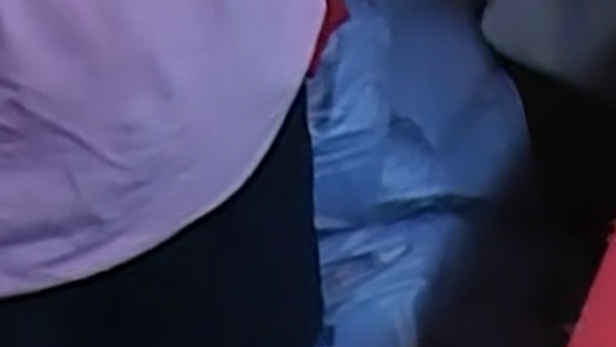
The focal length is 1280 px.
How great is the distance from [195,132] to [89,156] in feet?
0.21

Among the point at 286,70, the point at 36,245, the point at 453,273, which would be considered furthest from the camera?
the point at 453,273

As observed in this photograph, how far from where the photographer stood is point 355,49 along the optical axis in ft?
4.37

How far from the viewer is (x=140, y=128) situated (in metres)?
0.67

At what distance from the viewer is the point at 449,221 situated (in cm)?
140.8

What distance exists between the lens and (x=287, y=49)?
763 mm

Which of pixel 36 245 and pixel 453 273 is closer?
pixel 36 245

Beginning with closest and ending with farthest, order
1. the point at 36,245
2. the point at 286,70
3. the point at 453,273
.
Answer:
1. the point at 36,245
2. the point at 286,70
3. the point at 453,273

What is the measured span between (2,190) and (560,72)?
0.91 m

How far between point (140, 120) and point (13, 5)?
3.56 inches

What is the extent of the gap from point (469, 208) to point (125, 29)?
82.5 centimetres

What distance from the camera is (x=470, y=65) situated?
1471 mm

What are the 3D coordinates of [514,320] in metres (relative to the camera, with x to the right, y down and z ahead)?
(0.227, 0.162, 1.401)

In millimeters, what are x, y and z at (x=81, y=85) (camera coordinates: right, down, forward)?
(-111, -44, 642)

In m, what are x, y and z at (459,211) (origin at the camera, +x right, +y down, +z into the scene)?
(0.167, 0.042, 1.409)

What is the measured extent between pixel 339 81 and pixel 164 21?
66.1 centimetres

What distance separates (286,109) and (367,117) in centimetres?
56.4

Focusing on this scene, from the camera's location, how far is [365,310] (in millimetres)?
1395

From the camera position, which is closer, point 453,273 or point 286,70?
point 286,70

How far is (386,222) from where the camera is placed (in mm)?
1389

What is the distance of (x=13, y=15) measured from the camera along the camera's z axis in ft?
2.01

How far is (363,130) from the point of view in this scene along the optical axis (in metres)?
1.34
